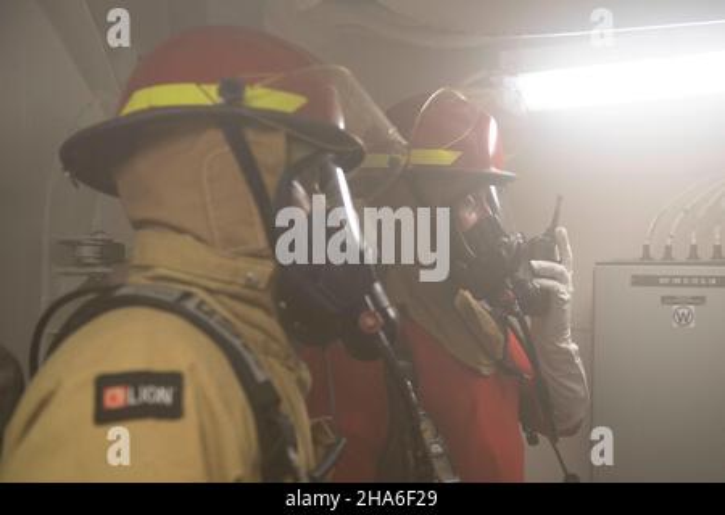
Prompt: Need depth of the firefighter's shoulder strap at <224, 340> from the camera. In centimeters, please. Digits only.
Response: 96.9

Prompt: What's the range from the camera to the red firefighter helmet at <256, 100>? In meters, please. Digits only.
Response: 1.081

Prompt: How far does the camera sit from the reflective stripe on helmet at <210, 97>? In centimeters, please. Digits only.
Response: 107.0

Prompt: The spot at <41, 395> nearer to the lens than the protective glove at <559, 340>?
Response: Yes.

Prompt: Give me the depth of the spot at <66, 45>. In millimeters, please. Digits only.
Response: 1541

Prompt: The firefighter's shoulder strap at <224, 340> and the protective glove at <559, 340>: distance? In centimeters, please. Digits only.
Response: 84.8

